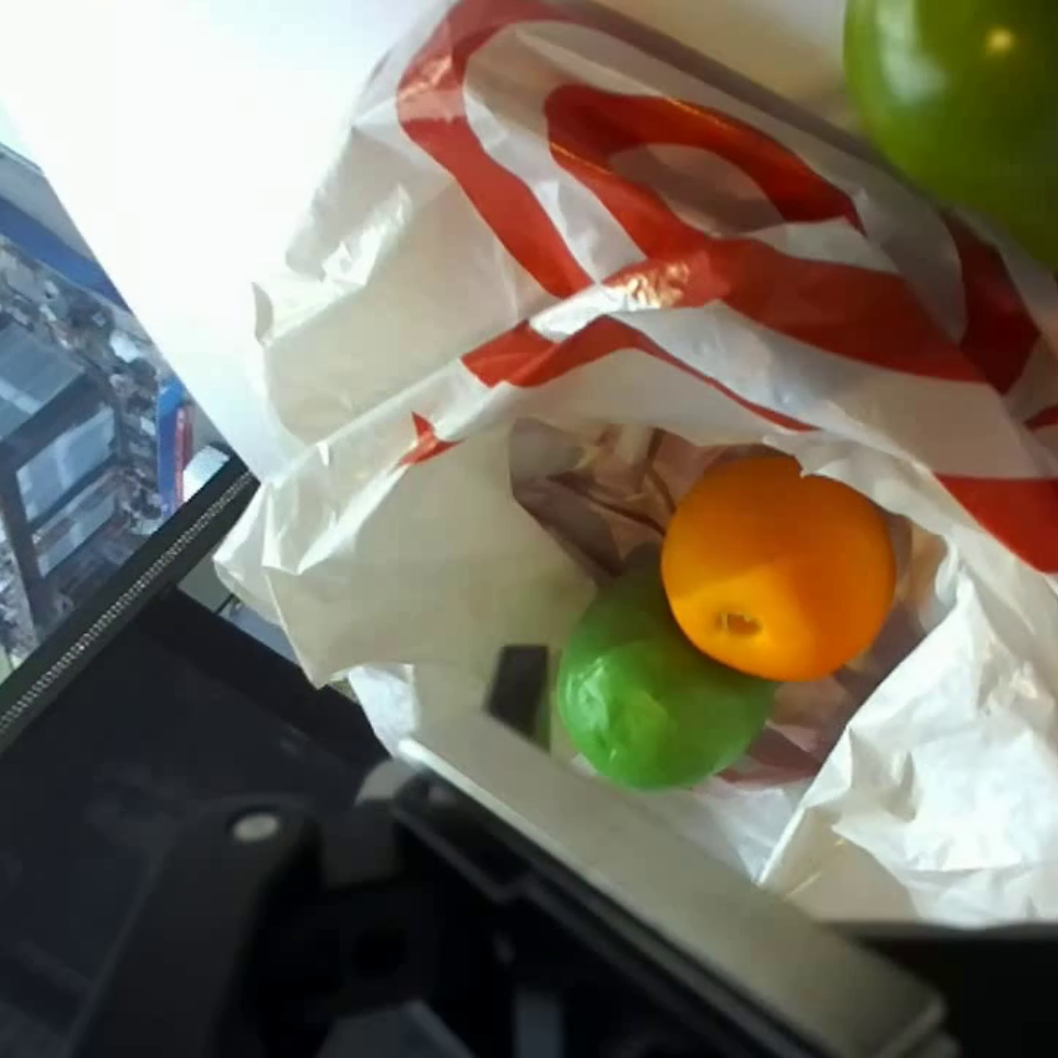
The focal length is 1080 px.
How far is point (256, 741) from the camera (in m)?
1.09
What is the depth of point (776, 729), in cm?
41.7
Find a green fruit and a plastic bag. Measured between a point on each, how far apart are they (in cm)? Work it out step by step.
Green fruit: at (648, 700), depth ≈ 36.4 cm
Plastic bag: at (811, 296), depth ≈ 24.5 cm
Offset in the image plane ≈ 11.6 cm
Depth offset = 36.4 - 24.5 = 11.9 cm
Total distance = √(offset in the image plane² + depth offset²) = √(11.6² + 11.9²) = 16.6 cm
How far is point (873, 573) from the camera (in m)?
0.32
